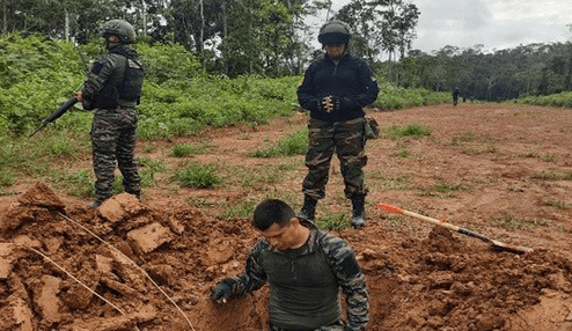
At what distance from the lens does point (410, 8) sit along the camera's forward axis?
4137 cm

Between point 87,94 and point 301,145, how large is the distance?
18.3ft

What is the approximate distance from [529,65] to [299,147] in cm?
7563

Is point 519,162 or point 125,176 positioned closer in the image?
point 125,176

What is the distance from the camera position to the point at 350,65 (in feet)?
16.1

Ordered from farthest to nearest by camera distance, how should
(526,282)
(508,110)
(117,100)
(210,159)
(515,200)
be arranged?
(508,110)
(210,159)
(515,200)
(117,100)
(526,282)

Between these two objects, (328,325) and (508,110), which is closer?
(328,325)

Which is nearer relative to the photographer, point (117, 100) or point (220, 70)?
point (117, 100)

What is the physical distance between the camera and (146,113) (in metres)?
12.1

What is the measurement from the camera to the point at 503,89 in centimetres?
6925

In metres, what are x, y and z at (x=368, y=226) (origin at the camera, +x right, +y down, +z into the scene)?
(0.84, 0.62, 5.12)

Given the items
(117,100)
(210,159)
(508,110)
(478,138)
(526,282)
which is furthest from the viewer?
(508,110)

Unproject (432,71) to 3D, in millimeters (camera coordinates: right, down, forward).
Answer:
(14194, -9179, 49467)

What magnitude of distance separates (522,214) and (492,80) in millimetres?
69695

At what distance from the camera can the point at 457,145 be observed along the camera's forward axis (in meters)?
11.4

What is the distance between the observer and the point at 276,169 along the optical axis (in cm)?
811

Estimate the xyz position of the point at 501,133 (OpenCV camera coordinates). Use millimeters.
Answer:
(5872, -868, 13984)

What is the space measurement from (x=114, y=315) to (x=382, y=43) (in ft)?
137

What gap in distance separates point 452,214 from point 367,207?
94 centimetres

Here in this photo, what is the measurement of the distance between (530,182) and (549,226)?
2438mm

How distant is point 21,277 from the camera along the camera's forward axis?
309 centimetres

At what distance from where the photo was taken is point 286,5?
32.5 m

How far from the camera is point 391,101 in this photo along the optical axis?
24.8 m
